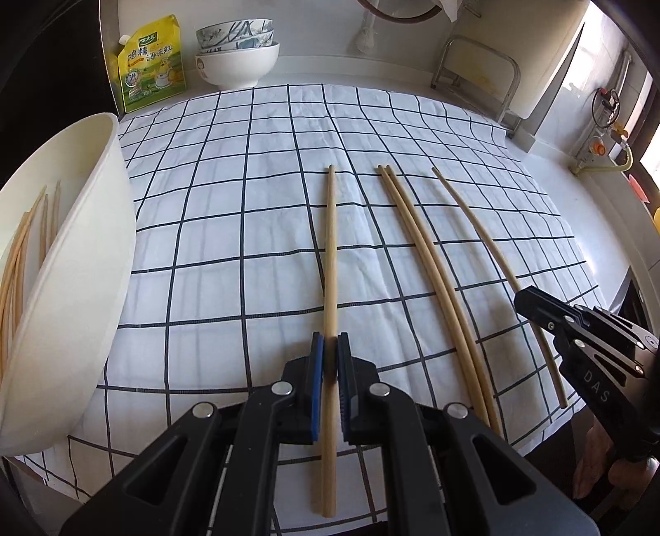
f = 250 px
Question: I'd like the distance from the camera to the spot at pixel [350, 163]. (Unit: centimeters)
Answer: 21.1 cm.

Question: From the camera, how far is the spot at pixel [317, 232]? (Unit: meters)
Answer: 0.164 m.

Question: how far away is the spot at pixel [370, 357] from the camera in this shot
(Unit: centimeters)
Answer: 12.7 cm.

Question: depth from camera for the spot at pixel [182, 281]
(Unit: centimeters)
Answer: 13.6 cm.

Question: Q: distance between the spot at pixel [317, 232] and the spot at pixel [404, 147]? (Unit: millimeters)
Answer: 164 mm.

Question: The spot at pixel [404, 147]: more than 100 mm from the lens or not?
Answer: Yes.

